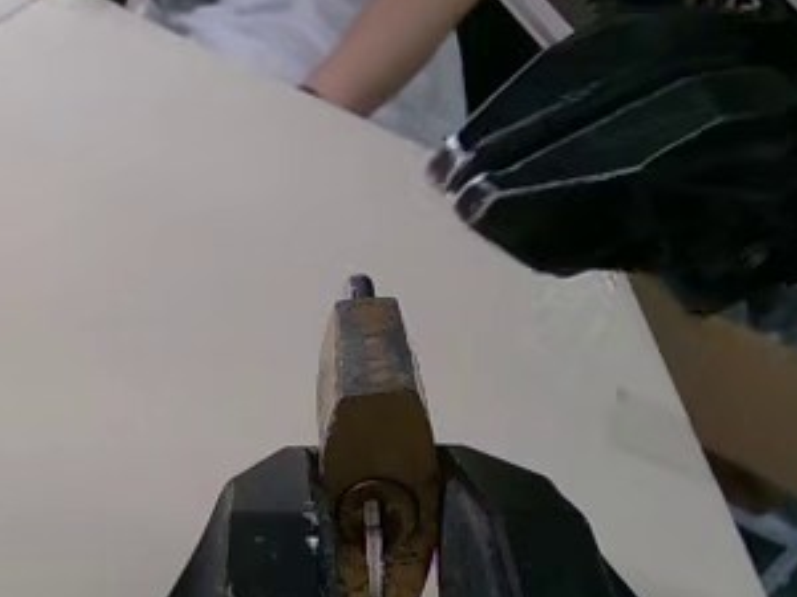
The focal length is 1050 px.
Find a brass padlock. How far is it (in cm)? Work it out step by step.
Position in the image: (375, 455)
Edge pixels: (319, 463), (434, 443)
Size in pixels = sqrt((434 - 319)^2 + (463 - 443)^2) = 117 px
Physical size ≈ 1.1 cm
Distance from the camera = focal length * physical size / size in pixels = 1050 * 1.1 / 117 = 9.9 cm
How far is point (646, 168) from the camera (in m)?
0.133
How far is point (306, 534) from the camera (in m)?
0.079
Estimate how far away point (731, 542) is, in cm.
41.2
